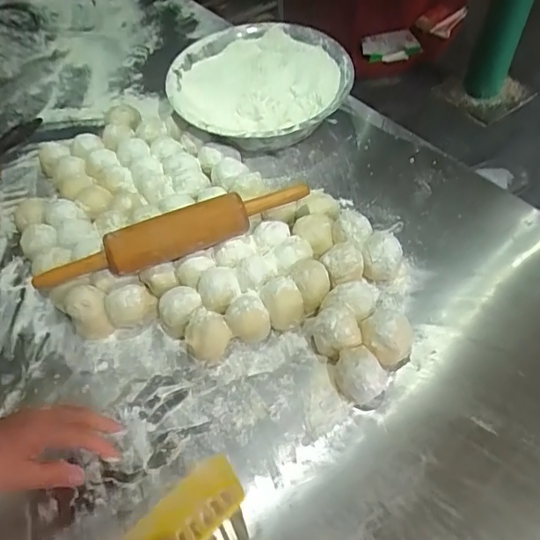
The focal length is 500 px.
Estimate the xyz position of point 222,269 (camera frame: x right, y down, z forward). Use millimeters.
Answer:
(-59, -1, 611)

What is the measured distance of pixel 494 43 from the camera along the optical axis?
6.534 ft

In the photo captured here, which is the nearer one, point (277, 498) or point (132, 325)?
point (277, 498)

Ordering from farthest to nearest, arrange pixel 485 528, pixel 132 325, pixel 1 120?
pixel 1 120
pixel 132 325
pixel 485 528

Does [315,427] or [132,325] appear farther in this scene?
[132,325]

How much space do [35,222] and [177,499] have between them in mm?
414

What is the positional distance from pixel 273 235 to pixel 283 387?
19.0 cm

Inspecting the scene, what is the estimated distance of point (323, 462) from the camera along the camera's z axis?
0.511m

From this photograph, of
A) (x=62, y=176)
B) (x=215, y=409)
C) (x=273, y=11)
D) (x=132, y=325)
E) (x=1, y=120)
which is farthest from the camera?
(x=273, y=11)

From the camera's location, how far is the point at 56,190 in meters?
0.740

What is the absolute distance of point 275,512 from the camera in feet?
1.615

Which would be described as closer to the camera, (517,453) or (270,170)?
(517,453)

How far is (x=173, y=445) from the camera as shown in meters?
0.530

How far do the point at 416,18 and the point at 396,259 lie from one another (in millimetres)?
1968

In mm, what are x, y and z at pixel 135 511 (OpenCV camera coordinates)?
(-133, 238, 491)

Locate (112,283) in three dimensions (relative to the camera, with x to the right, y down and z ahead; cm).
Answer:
(-19.1, 1.7, 60.4)

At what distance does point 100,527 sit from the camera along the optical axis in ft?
1.596

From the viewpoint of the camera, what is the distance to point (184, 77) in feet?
2.547

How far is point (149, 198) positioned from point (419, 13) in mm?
1960

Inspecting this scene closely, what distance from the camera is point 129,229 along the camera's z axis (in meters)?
0.584

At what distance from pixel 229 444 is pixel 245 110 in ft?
1.602

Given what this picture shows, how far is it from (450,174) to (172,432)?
0.544 metres

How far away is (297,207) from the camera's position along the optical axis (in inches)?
26.36
